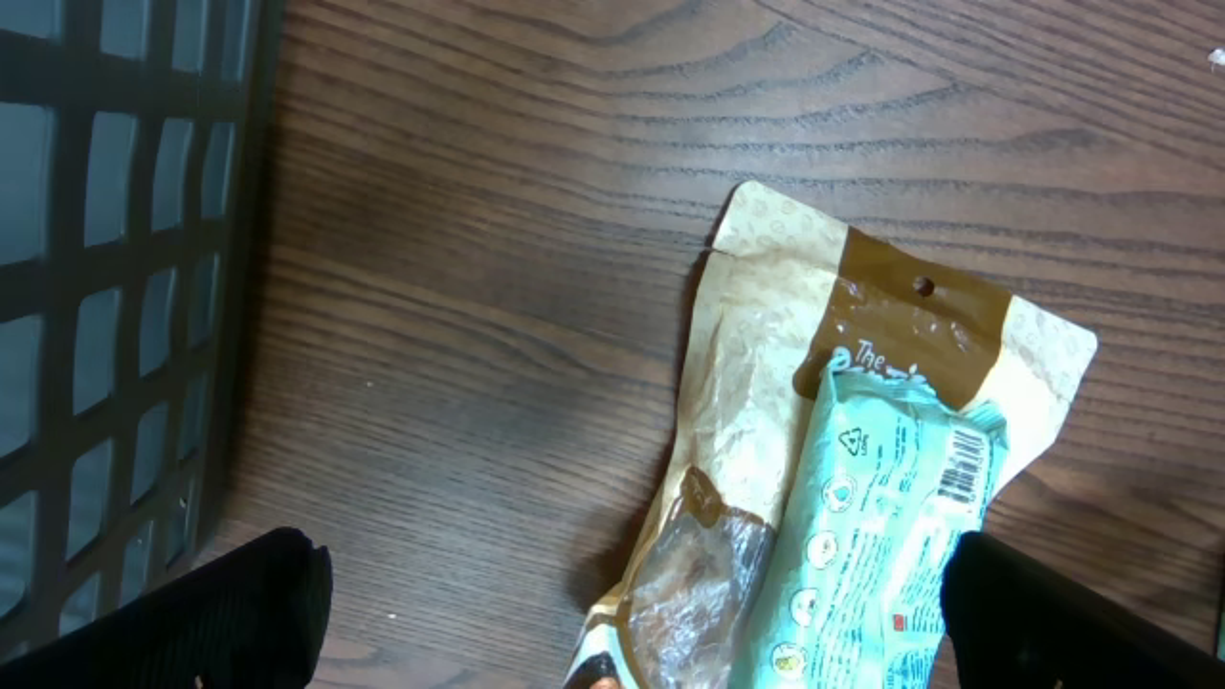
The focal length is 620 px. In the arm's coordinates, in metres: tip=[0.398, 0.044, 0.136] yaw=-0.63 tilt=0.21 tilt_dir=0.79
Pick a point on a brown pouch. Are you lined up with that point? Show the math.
Brown pouch: pixel (814, 295)
Going straight down, the gripper lands at: (601, 341)
Offset right in the picture ≈ 0.073 m
Offset up in the picture ≈ 0.021 m
Picture right, in the arm's axes = (cos(yaw), sin(yaw)) = (cos(-0.63), sin(-0.63)) = (0.808, -0.589)
Picture up, in the arm's axes = (-sin(yaw), cos(yaw)) = (0.589, 0.808)
Move = offset right × picture right + offset up × picture up = 0.073 × (0.808, -0.589) + 0.021 × (0.589, 0.808) = (0.071, -0.026) m
New position = tip + move = (0.398, 0.044) + (0.071, -0.026) = (0.469, 0.018) m
Length of the move = √(0.071² + (-0.026)²) = 0.076 m
Lined up (within 0.02 m)? 0.076 ≥ 0.02, so no
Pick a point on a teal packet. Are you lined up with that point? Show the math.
Teal packet: pixel (904, 458)
Going straight down, the gripper lands at: (601, 341)
Offset right in the picture ≈ 0.099 m
Offset up in the picture ≈ -0.029 m
Picture right, in the arm's axes = (cos(yaw), sin(yaw)) = (cos(-0.63), sin(-0.63)) = (0.808, -0.589)
Picture up, in the arm's axes = (-sin(yaw), cos(yaw)) = (0.589, 0.808)
Move = offset right × picture right + offset up × picture up = 0.099 × (0.808, -0.589) + (-0.029) × (0.589, 0.808) = (0.063, -0.082) m
New position = tip + move = (0.398, 0.044) + (0.063, -0.082) = (0.461, -0.038) m
Length of the move = √(0.063² + (-0.082)²) = 0.103 m
Lined up (within 0.02 m)? 0.103 ≥ 0.02, so no
